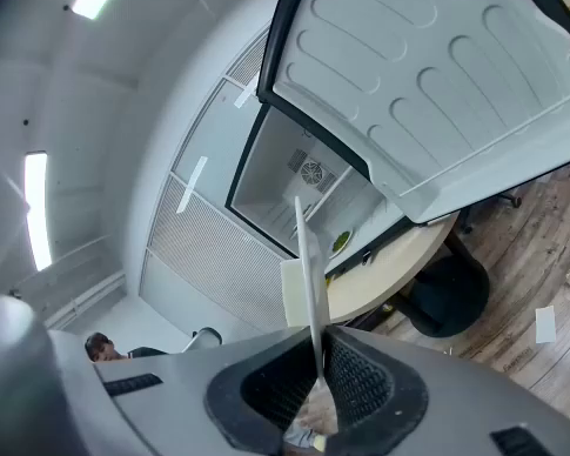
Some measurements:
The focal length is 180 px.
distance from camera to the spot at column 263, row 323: 210.3 cm
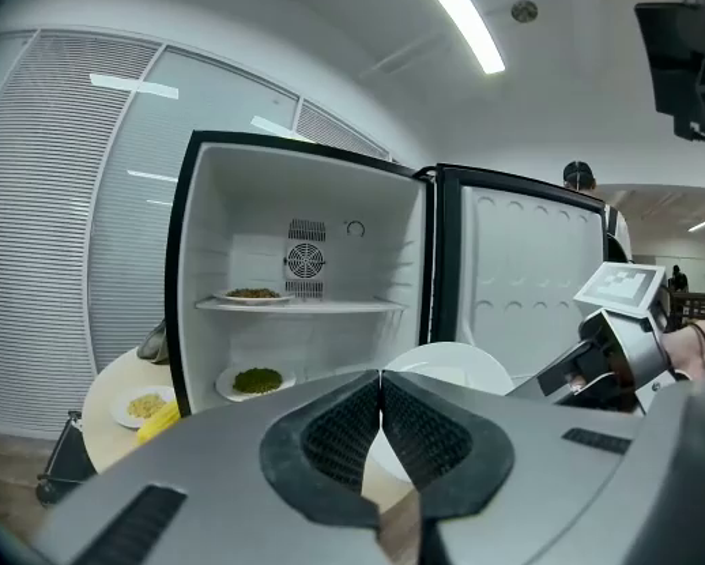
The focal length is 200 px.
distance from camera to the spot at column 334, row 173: 32.1 cm
